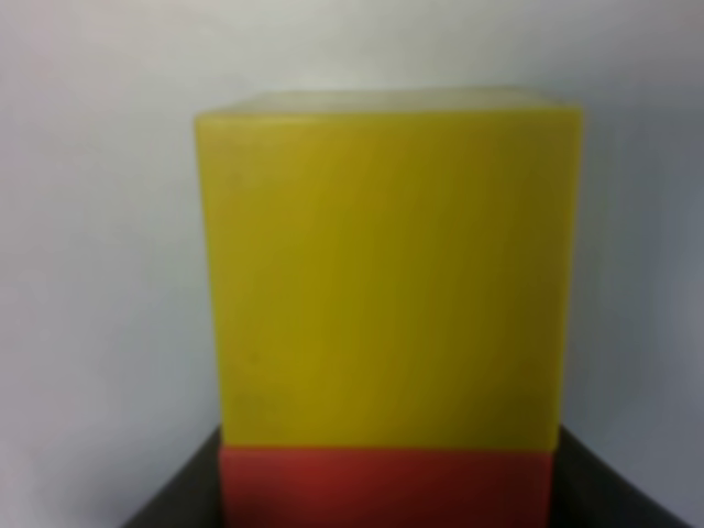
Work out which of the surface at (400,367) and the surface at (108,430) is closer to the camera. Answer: The surface at (400,367).
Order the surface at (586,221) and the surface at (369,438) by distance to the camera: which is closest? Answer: The surface at (369,438).
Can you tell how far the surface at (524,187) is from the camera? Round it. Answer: 8 cm.
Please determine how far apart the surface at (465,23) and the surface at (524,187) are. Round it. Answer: 4 cm.
